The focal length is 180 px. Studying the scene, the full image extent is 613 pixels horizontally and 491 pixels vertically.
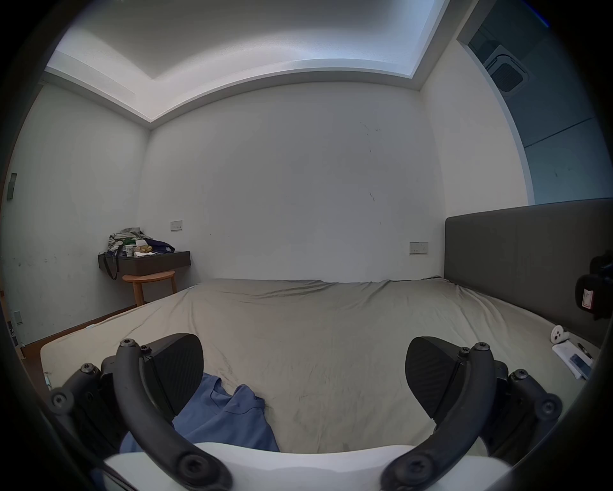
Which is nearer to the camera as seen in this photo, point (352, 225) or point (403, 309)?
point (403, 309)

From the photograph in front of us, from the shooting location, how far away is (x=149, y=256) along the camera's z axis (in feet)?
3.346

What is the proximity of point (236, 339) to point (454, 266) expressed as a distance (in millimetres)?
1479

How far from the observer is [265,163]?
1.383 m

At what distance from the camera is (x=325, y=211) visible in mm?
1356

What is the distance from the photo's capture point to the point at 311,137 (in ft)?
4.373

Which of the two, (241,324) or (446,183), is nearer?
(241,324)

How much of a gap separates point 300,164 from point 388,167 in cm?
70.9

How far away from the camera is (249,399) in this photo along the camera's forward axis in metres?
0.274

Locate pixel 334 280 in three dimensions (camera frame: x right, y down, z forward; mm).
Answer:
(213, 259, 1377)

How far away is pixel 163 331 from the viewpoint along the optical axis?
0.523 metres

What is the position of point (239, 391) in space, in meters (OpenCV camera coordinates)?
(-0.143, 0.309, 0.289)

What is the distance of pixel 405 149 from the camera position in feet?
4.104

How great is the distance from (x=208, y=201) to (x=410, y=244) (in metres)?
1.758

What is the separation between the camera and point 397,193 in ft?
4.216

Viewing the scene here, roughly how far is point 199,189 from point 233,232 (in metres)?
0.565

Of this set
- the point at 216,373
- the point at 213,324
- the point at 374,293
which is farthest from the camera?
the point at 374,293

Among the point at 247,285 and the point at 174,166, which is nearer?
the point at 247,285

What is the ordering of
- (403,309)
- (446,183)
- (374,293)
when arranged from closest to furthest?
(403,309) → (374,293) → (446,183)

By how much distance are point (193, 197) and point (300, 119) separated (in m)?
1.213

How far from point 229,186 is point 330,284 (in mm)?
1163

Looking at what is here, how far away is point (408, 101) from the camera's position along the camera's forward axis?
3.946ft

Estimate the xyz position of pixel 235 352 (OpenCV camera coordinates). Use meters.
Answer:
(-0.225, 0.332, 0.481)
